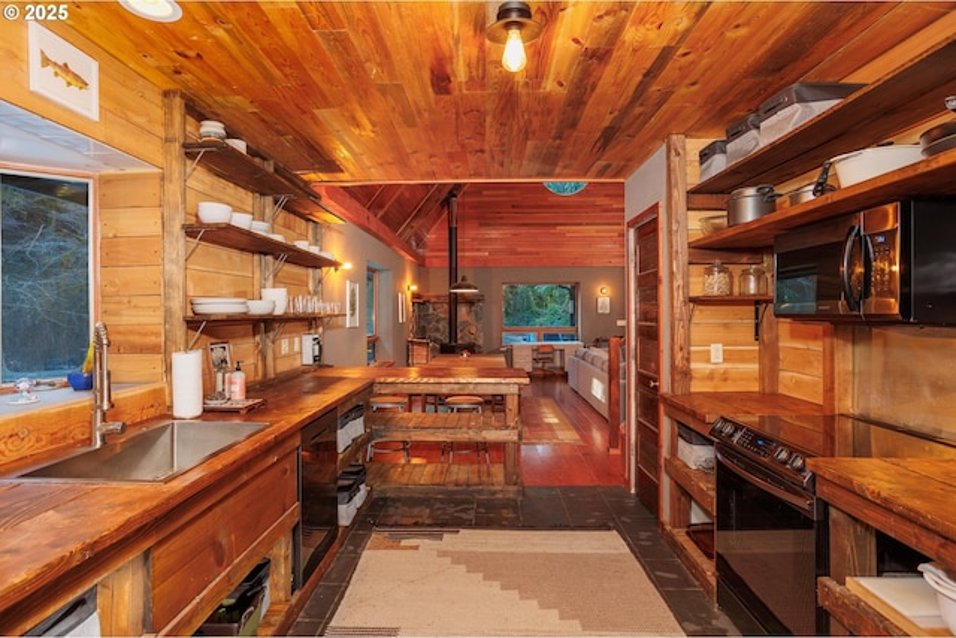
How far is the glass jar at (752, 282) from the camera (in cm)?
268.0
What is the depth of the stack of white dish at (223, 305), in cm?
223.8
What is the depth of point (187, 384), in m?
2.105
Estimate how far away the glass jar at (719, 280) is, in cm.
274.8
